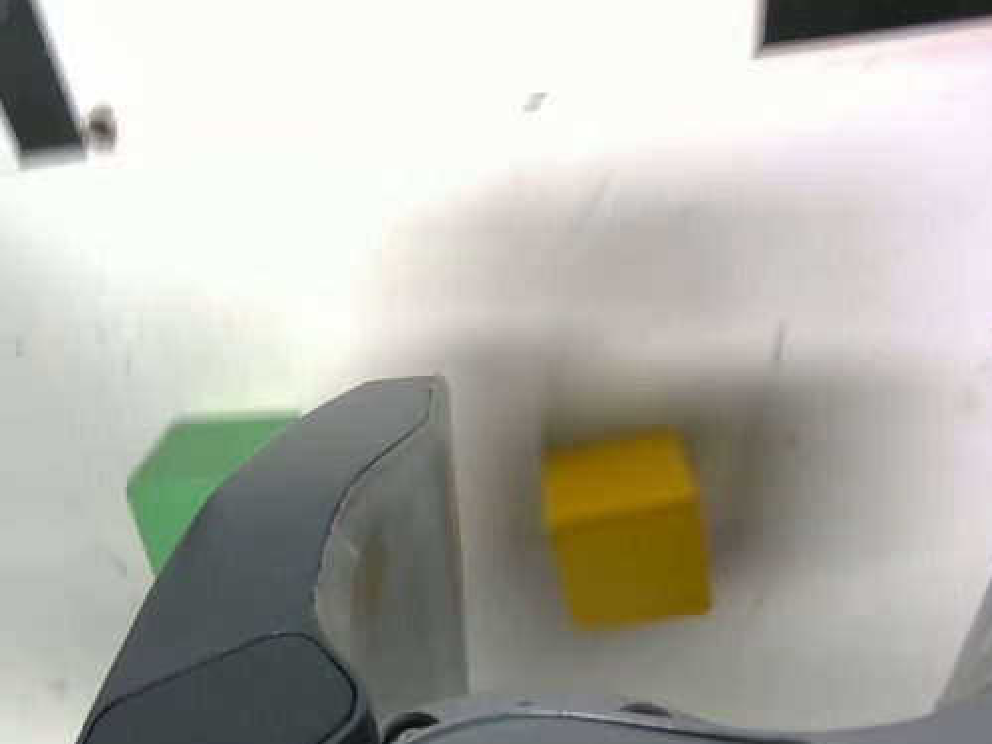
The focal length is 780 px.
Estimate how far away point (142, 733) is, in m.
0.068
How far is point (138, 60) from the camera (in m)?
0.190
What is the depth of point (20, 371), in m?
0.238
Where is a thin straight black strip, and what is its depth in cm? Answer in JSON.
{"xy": [0, 12], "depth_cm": 18.7}
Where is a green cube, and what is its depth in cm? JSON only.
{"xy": [195, 454], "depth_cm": 22.2}
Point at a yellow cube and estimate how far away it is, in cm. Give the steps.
Position in the image: (619, 500)
Edges: (610, 442), (639, 621)
Size in pixels = √((639 − 610)² + (621 − 442)²) = 181 px
Physical size ≈ 5.4 cm
Distance = focal length × physical size ÷ size in pixels = 780 × 5.4 ÷ 181 = 23.3 cm
